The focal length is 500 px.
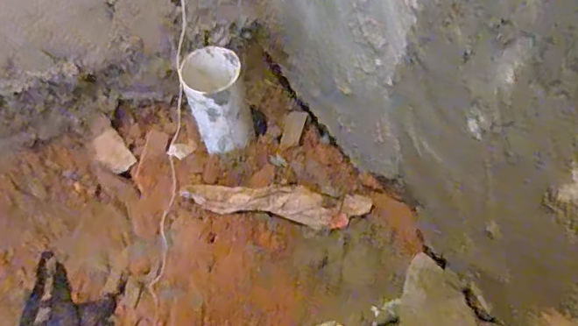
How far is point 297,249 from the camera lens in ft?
2.515

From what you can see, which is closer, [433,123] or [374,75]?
[433,123]

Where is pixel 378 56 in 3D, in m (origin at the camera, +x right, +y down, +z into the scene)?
(0.108, -0.129, 0.599)

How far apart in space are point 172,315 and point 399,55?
1.526 ft

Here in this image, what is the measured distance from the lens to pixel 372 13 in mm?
576

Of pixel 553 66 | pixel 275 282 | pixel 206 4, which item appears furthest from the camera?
pixel 206 4

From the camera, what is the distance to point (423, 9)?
492 millimetres

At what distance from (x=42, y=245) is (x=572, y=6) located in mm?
802

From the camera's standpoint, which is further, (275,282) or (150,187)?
(150,187)

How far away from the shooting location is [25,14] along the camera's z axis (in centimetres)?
71.3

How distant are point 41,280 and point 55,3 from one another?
42.2cm

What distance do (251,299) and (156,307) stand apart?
5.43 inches

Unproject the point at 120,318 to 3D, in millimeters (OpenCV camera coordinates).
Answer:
(-247, 228, 727)

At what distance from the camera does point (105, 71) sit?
828 millimetres

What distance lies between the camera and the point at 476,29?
0.440 metres

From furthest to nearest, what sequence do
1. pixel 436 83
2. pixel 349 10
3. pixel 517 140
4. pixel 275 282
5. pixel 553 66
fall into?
pixel 275 282, pixel 349 10, pixel 436 83, pixel 517 140, pixel 553 66

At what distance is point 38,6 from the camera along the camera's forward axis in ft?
2.339

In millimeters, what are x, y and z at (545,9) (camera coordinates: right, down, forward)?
(190, -114, 368)

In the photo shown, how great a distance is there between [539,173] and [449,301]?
258mm

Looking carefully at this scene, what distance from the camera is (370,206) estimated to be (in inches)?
31.53

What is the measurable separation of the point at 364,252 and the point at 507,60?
1.373 feet

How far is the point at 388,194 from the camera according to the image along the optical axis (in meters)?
0.776
